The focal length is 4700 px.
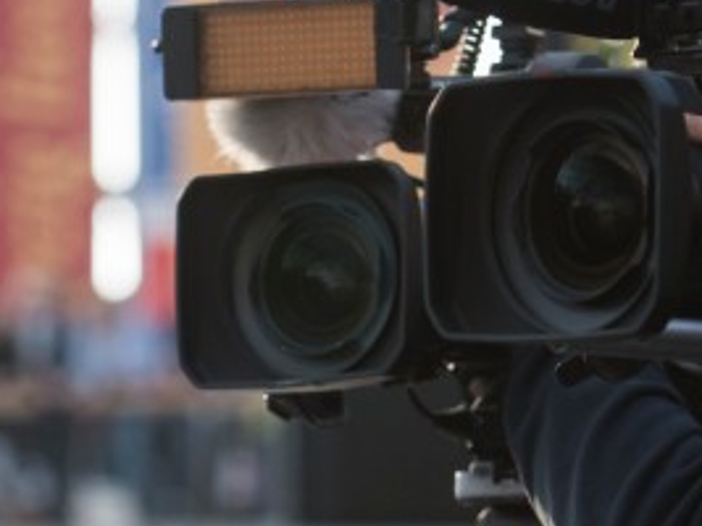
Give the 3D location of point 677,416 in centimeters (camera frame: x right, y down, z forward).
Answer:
(24, 12, 354)

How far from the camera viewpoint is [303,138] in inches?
139

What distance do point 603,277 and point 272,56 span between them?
415mm

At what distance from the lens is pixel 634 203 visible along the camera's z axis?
297 centimetres

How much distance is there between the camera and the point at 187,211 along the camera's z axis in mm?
3385

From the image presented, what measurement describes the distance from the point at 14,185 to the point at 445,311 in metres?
19.2

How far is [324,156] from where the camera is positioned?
3508 mm

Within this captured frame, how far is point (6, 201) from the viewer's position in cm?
2217

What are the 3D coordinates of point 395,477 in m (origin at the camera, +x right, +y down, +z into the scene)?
(0.06, 0.28, 6.14)

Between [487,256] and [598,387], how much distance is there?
1.56 ft

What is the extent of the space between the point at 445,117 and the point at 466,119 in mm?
16

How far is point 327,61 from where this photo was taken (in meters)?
3.27

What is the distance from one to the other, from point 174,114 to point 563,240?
17262 mm

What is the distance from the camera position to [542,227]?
3011 millimetres

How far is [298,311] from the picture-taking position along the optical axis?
330 cm

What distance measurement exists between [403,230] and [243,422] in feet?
52.6

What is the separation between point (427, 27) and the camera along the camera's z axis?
333 centimetres

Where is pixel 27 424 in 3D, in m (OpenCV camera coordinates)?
(-1.31, 0.66, 19.08)
